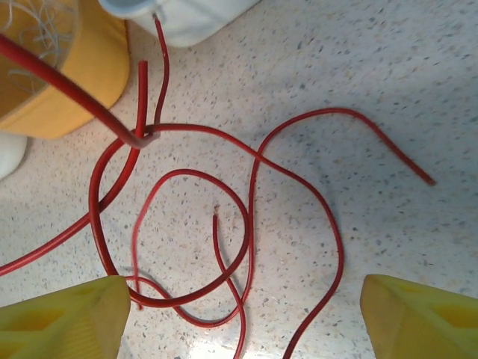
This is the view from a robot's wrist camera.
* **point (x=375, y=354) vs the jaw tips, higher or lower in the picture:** lower
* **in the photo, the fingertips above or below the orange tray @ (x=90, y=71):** below
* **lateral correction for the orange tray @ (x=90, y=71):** left
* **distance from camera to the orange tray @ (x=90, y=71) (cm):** 23.0
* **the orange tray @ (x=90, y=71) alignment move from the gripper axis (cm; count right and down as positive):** [-12.1, -4.9]
